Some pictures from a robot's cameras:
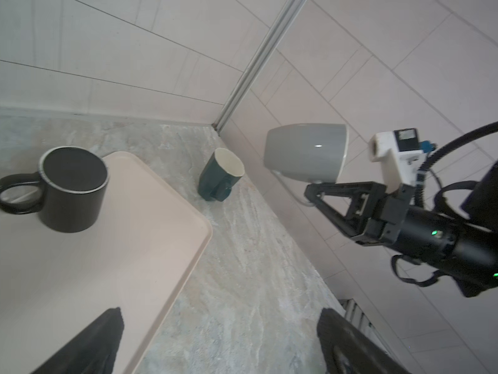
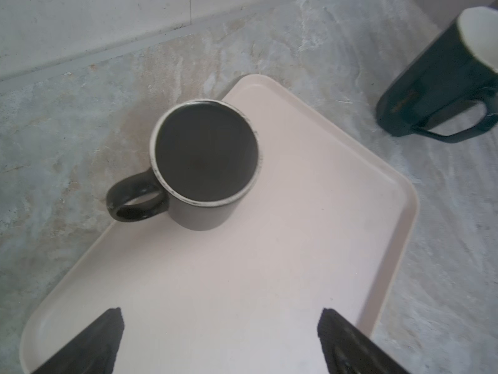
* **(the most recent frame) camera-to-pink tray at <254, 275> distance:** 8.7 inches
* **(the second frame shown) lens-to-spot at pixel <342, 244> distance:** 10.2 inches
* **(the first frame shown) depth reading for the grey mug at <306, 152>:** 11.6 inches
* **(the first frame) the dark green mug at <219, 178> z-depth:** 18.4 inches
